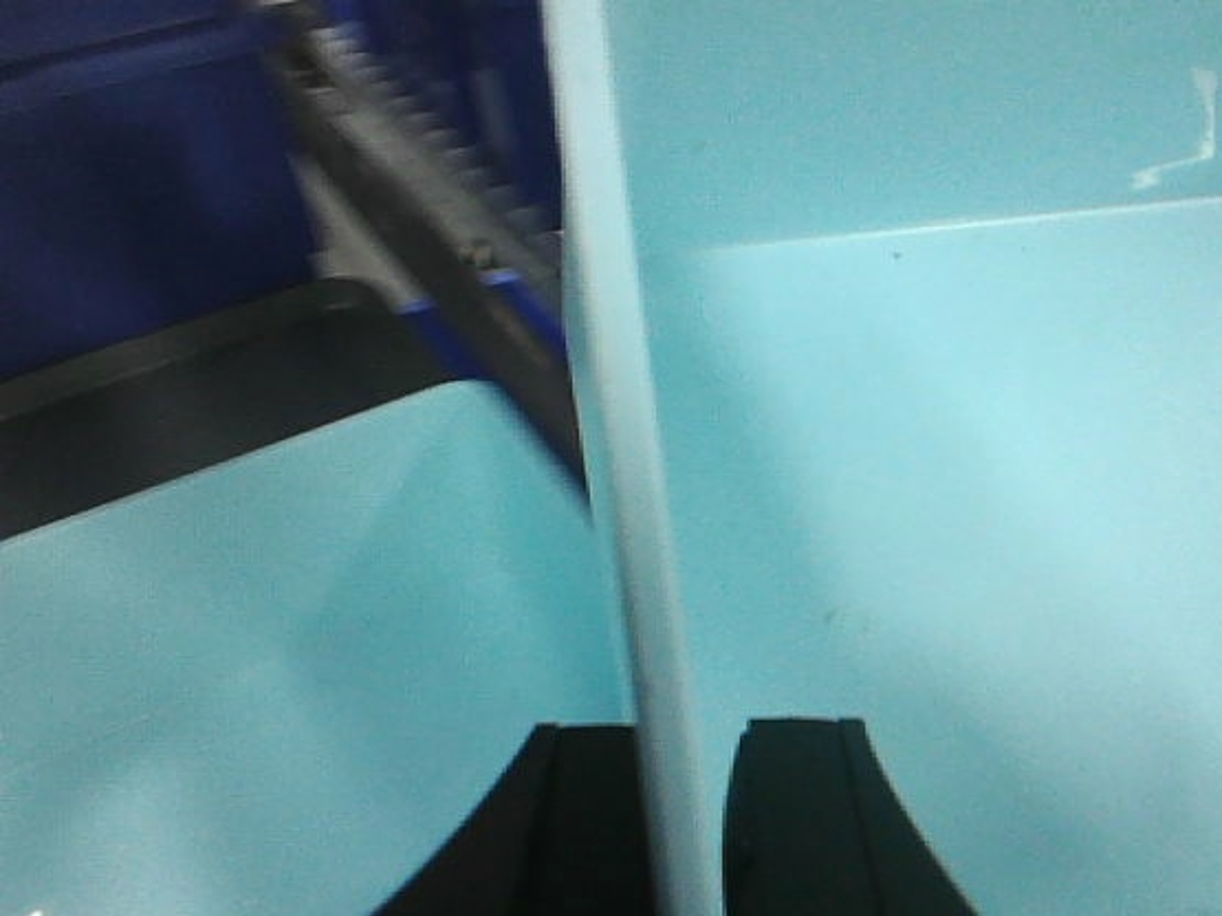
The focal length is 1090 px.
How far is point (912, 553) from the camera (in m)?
0.190
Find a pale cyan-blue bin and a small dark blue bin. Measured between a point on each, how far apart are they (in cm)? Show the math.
Pale cyan-blue bin: pixel (991, 318), depth: about 20.8 cm
Small dark blue bin: pixel (155, 214), depth: about 54.9 cm
Difference in the image plane: about 33.7 cm
Depth difference = 54.9 - 20.8 = 34.1 cm
Straight-line distance = sqrt(difference in the image plane^2 + depth difference^2) = sqrt(33.7^2 + 34.1^2) = 47.9 cm
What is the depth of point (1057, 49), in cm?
18.8
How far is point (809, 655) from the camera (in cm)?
18.1
